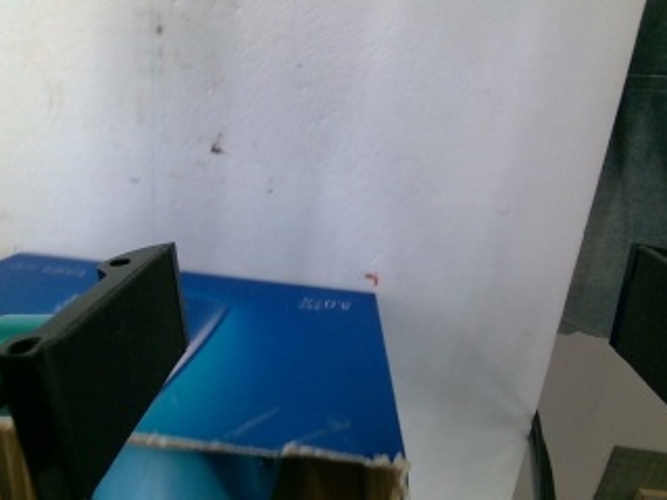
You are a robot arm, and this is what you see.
1. How far into the scene is the box seen at <272, 365>, counting from the camera?
A) 65.7 centimeters
B) 38.2 centimeters
C) 22.2 centimeters
C
2. How far into the scene is the surface at <499, 469>, counting from the camera?
A) 36.2 centimeters
B) 71.9 centimeters
A
3. How far into the scene is the surface at <422, 188>, counting from the camera?
A) 20.6 centimeters
B) 9.8 centimeters
C) 14.2 centimeters
D) 29.9 centimeters
D
4. How far into the scene is the surface at <263, 151>, counting from the camera?
A) 16.1 centimeters
B) 29.3 centimeters
B
5. How far into the scene is the surface at <565, 296>, counting from the camera?
A) 16.9 centimeters
B) 4.7 centimeters
C) 32.1 centimeters
D) 8.9 centimeters
C
6. How far into the scene is the surface at <586, 59>, counting from the camera?
A) 27.6 centimeters
B) 199.0 centimeters
C) 53.3 centimeters
D) 103.0 centimeters
A
7. What is the depth value of the surface at <349, 440>?
A) 17.6 centimeters
B) 3.7 centimeters
C) 10.5 centimeters
D) 6.3 centimeters
A
